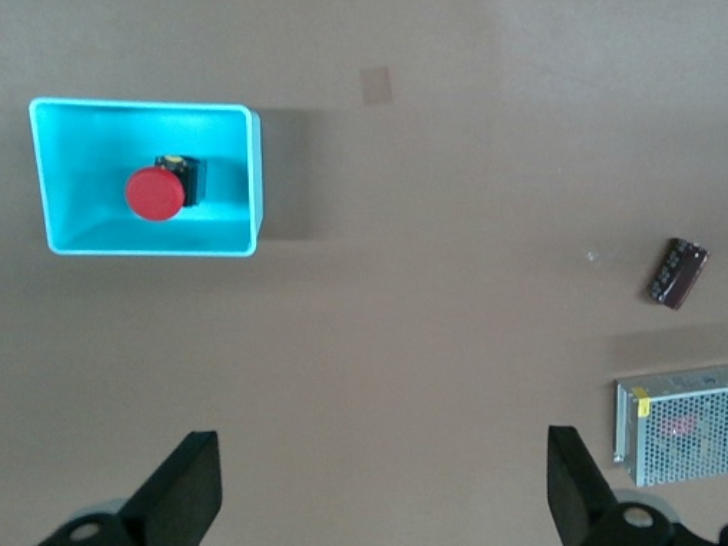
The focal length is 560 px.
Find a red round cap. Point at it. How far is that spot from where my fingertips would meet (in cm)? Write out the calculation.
Where the fingertips would meet: at (387, 441), depth ≈ 16.4 cm
Red round cap: at (155, 196), depth ≈ 37.8 cm
Ahead = object depth - fingertip depth = 37.8 - 16.4 = 21.4 cm
Right of the fingertips ≈ -17.2 cm
Down from the fingertips ≈ -8.7 cm
Straight-line distance = √(ahead² + right² + down²) = √(21.4² + (-17.2)² + (-8.7)²) = 28.8 cm
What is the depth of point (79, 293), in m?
0.468
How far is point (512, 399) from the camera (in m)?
0.539
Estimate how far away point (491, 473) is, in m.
0.559
